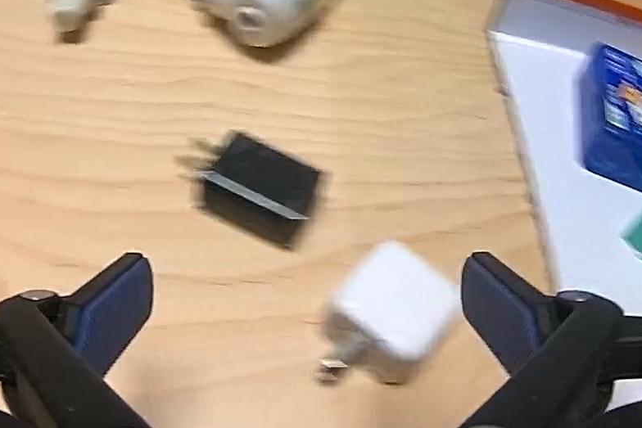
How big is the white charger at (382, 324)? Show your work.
Real span ≈ 5.1 cm
Opposite edges: (346, 371), (429, 264)
Span in pixels = √((429 − 346)² + (371 − 264)²) = 135 px
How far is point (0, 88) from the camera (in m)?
0.275
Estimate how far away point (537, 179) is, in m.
0.304
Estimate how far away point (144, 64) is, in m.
0.308
